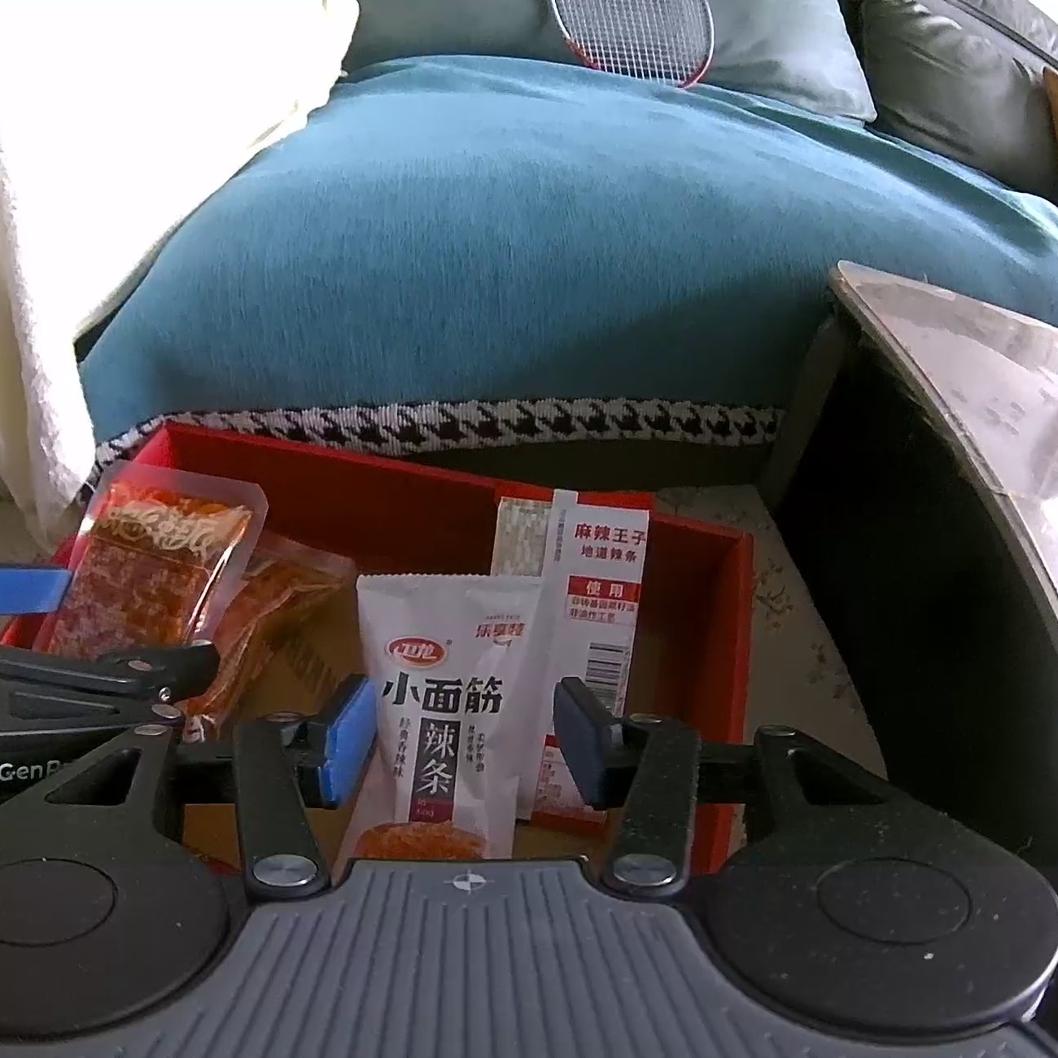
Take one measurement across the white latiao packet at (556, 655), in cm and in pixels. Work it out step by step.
Physical size ≈ 12.5 cm
Edge pixels: (537, 815), (577, 495)
Size in pixels = √((577 − 537)² + (815 − 495)²) = 322 px
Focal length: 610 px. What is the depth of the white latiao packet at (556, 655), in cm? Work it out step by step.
Distance from the camera = focal length × physical size ÷ size in pixels = 610 × 12.5 ÷ 322 = 23.7 cm
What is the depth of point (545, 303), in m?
0.243
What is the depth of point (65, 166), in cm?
19.0
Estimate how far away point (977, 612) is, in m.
0.156
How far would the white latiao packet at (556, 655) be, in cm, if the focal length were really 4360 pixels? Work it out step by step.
Distance from the camera = focal length × physical size ÷ size in pixels = 4360 × 12.5 ÷ 322 = 169.3 cm
